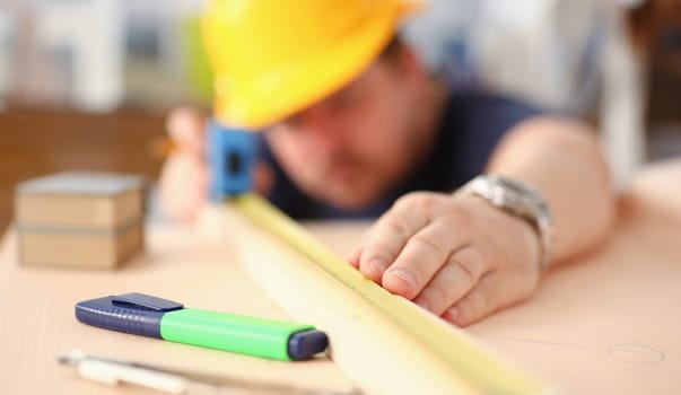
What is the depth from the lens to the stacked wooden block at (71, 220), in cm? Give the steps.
Opposite edges: (14, 220), (144, 220)
Actual size across the line of sight ≈ 12.3 cm
Size in pixels = 144 - 14 = 130 px
Focal length ≈ 740 px
Distance from the camera = focal length × actual size / size in pixels = 740 × 12.3 / 130 = 70.0 cm
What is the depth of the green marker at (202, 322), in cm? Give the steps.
Opposite edges: (76, 303), (326, 349)
Actual size across the line of sight ≈ 16.0 cm
Size in pixels = √((326 - 76)² + (349 - 303)²) = 254 px
Distance from the camera = focal length × actual size / size in pixels = 740 × 16.0 / 254 = 46.6 cm
